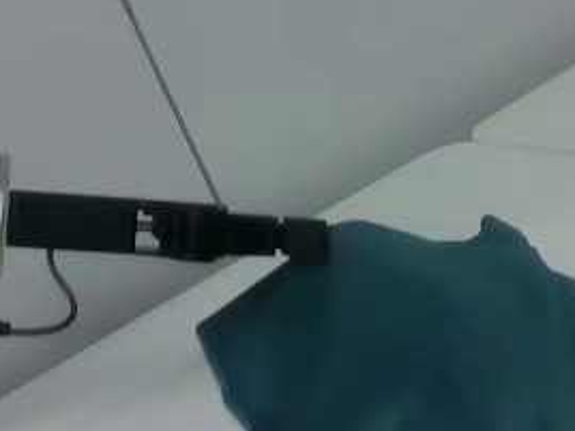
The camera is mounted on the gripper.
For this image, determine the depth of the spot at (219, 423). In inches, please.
The depth is 26.2 in.
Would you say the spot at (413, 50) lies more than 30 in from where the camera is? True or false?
True
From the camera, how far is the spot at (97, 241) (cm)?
It's about 55.4 cm away.
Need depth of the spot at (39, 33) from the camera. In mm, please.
It's 839 mm away.
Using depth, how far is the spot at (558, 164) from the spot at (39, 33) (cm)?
My estimate is 34.1 cm.
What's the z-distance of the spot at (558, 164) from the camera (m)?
Its depth is about 0.792 m.
